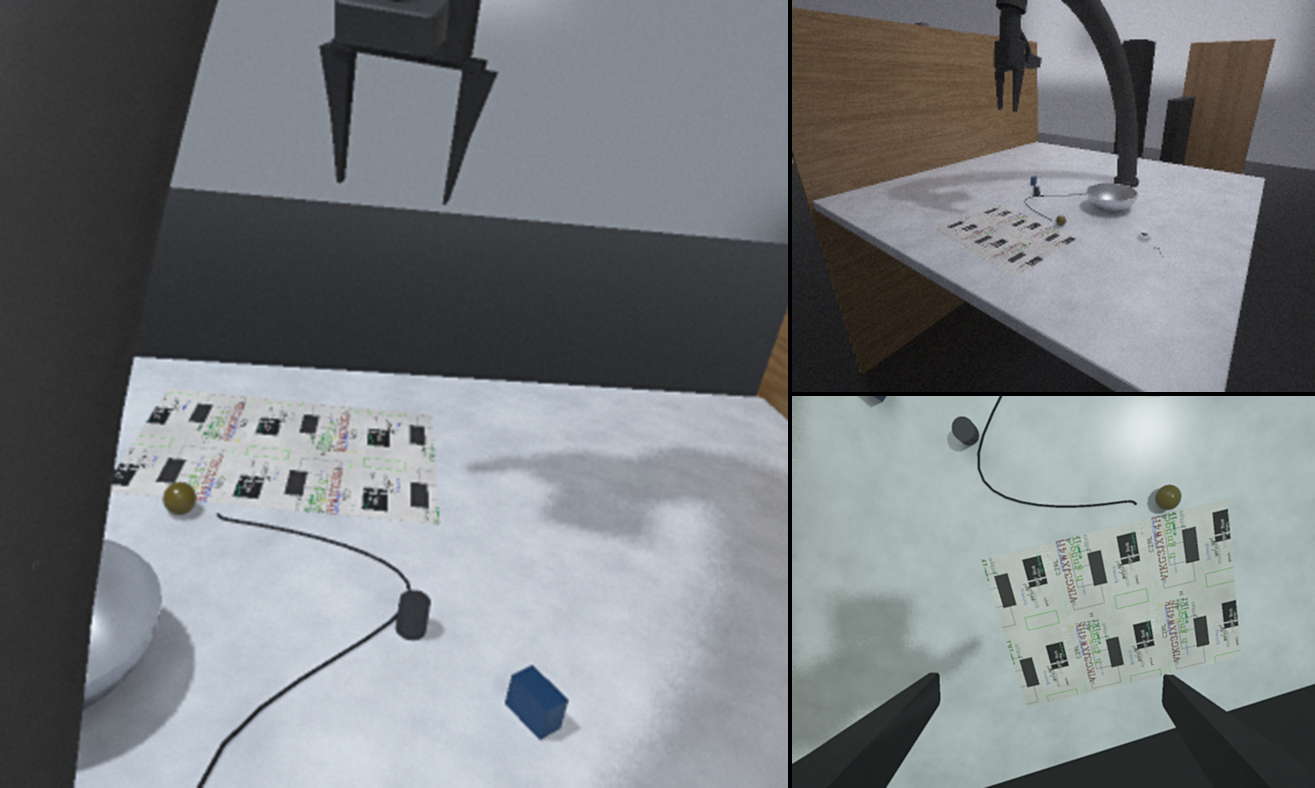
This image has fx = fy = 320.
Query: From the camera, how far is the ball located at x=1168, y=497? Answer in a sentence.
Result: Judging by eye, the ball located at x=1168, y=497 is 0.344 m from the camera.
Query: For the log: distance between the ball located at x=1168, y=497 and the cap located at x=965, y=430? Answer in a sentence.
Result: The cap located at x=965, y=430 lies at a distance from the ball located at x=1168, y=497 of about 0.220 m.
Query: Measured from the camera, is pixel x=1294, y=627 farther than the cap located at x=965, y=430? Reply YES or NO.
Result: YES
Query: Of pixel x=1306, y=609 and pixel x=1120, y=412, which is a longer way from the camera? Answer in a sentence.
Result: Of pixel x=1306, y=609 and pixel x=1120, y=412, the one farther from the camera is pixel x=1306, y=609.
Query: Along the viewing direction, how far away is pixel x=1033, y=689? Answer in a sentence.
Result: In camera coordinates, pixel x=1033, y=689 has a depth of 0.430 m.
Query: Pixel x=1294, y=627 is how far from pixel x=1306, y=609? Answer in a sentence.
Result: From pixel x=1306, y=609 to pixel x=1294, y=627 it is 0.027 m.
